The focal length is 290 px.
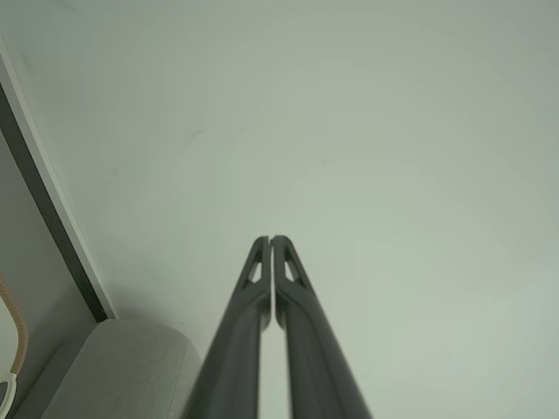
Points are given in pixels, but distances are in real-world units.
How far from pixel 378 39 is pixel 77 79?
51.4cm

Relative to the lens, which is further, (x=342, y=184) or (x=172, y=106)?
(x=342, y=184)

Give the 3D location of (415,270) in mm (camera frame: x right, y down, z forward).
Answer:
(341, 153, 722)

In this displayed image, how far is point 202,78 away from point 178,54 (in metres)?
0.05

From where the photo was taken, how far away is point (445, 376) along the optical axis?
0.97 m

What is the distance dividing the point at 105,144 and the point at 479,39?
684mm

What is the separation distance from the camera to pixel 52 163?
0.56 metres

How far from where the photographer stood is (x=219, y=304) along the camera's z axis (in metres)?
0.78

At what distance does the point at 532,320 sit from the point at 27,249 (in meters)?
1.32

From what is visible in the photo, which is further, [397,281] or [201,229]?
[397,281]

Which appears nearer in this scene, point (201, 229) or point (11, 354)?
point (11, 354)

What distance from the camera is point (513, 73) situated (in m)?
0.50

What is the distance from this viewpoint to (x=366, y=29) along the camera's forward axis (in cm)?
46.3

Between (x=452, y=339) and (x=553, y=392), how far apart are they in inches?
24.45

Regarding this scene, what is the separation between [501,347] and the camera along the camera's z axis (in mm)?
877

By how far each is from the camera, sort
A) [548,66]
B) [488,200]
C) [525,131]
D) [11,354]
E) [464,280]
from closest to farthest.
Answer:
[11,354] → [548,66] → [525,131] → [488,200] → [464,280]

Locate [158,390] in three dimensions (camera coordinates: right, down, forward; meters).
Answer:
(-0.243, 0.363, 0.535)

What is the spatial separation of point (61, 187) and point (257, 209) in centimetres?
42.8

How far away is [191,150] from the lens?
55.2 centimetres

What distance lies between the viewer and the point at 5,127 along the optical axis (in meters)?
0.51

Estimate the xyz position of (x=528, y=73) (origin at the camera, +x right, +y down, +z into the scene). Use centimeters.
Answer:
(42.6, -23.3, 49.6)

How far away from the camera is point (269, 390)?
984 mm

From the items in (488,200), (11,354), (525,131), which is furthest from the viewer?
(488,200)
